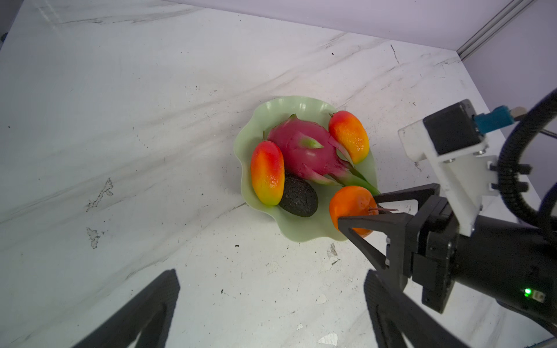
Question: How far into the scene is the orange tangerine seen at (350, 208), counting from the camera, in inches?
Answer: Approximately 9.1 in

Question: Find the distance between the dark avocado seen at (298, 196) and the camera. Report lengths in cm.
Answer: Approximately 28.3 cm

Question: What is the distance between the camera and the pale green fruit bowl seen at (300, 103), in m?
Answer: Approximately 0.340 m

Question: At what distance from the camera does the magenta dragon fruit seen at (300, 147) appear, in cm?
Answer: Approximately 27.0 cm

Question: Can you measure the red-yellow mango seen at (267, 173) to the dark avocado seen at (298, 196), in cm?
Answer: Approximately 6.6 cm

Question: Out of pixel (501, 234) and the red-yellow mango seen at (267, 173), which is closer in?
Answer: Pixel (501, 234)

